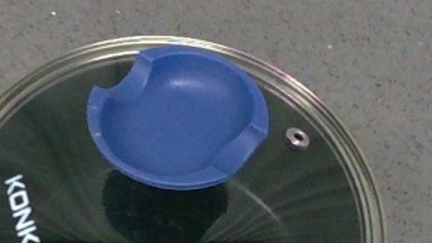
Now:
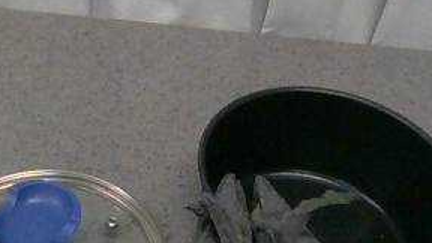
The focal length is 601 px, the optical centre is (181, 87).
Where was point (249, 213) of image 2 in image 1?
on the gripper
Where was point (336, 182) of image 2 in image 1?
hidden
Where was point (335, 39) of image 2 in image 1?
out of view
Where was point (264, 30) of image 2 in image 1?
out of view
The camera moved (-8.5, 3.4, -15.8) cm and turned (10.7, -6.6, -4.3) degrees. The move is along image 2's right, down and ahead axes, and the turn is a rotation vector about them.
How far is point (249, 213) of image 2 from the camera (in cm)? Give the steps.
In image 1: it moves with the camera, so can't triangulate
Estimated depth ≈ 8.8 cm
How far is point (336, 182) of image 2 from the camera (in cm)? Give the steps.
In image 1: hidden, so can't triangulate
Estimated depth ≈ 48.0 cm
